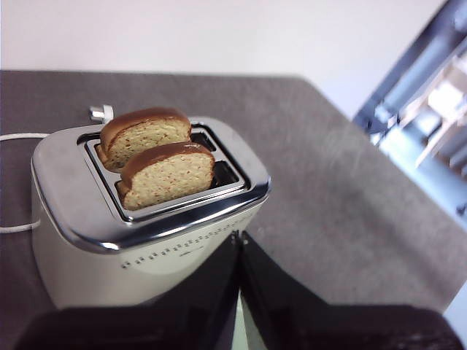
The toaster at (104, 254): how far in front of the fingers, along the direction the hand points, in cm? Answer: 13.3
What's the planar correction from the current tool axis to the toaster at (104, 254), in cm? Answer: left: 11.7 and down: 9.5
